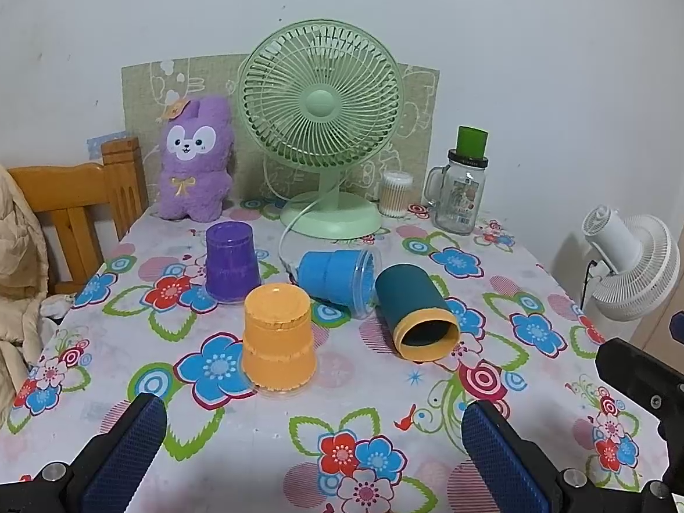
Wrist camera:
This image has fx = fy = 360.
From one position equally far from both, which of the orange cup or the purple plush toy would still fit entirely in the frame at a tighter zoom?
the orange cup
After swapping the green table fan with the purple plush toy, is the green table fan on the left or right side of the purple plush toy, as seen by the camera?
left
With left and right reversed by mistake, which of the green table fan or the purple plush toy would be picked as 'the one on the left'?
the green table fan
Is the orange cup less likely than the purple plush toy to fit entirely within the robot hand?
no
